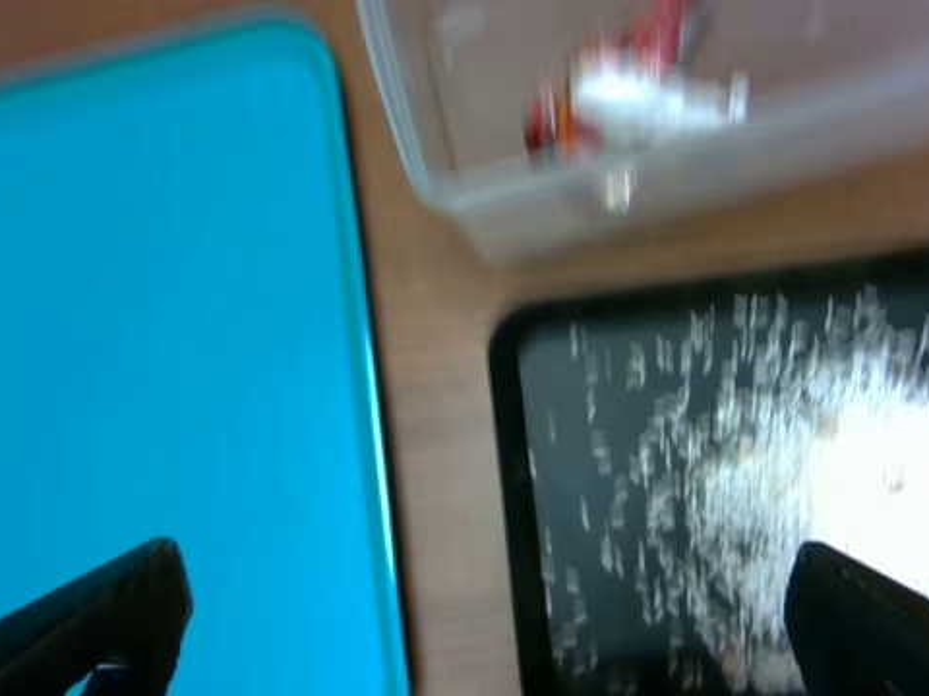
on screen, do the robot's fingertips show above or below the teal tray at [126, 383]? In the photo, the robot's fingertips are below the teal tray at [126, 383].
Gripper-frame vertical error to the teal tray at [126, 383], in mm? The up/down move of the end effector in its own frame that lines it up with the teal tray at [126, 383] is 94 mm down.
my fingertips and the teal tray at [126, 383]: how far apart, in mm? The fingertips are 325 mm from the teal tray at [126, 383].
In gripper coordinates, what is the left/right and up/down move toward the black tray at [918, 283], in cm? To center the black tray at [918, 283] on the tool axis, the gripper moves 20.5 cm to the right and 2.5 cm down.
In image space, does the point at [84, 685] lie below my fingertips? Yes.
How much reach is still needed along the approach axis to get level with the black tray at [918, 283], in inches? Close to 8.3 in.
